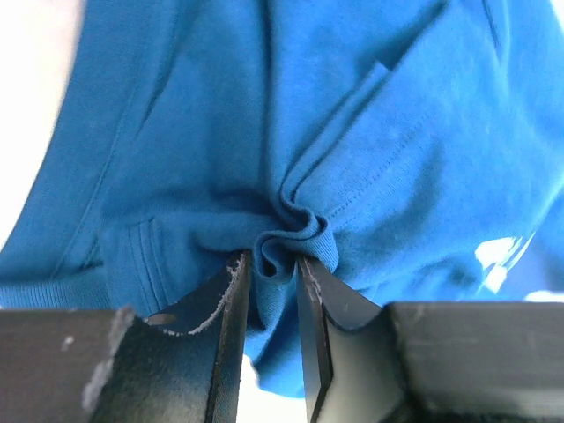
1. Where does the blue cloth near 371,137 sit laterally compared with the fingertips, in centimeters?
Right: 4.1 cm.
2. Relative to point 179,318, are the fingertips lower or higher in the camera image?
Higher.
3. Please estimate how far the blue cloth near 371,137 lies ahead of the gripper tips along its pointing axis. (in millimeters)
Roughly 36 mm.
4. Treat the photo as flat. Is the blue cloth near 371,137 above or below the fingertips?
Above.
